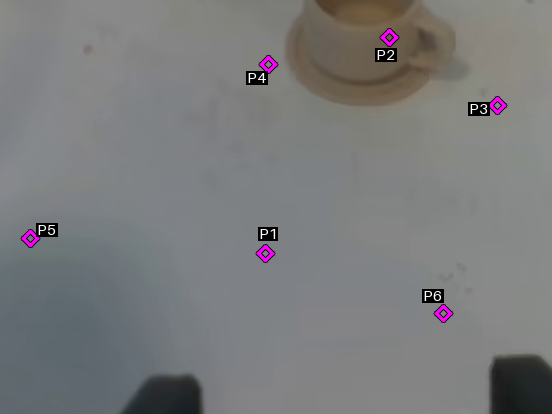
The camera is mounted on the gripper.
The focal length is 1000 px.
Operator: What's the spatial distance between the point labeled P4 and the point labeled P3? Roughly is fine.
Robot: Between the point labeled P4 and the point labeled P3, the distance is 11 centimeters.
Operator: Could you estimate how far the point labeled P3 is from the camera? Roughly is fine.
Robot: The distance from the camera to the point labeled P3 is 46 centimeters.
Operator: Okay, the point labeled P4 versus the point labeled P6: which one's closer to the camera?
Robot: Of the point labeled P6 and the point labeled P4, the one nearer the lens is the point labeled P6.
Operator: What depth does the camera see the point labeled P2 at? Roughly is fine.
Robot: The camera sees the point labeled P2 at a depth of 43 centimeters.
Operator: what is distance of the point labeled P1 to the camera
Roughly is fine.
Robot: Along the camera's viewing axis, the point labeled P1 is 41 centimeters out.
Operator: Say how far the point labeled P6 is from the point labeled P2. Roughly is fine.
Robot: The real-world distance between the point labeled P6 and the point labeled P2 is approximately 12 centimeters.
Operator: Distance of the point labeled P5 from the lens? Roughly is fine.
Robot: The point labeled P5 has a depth from the camera of 41 centimeters.
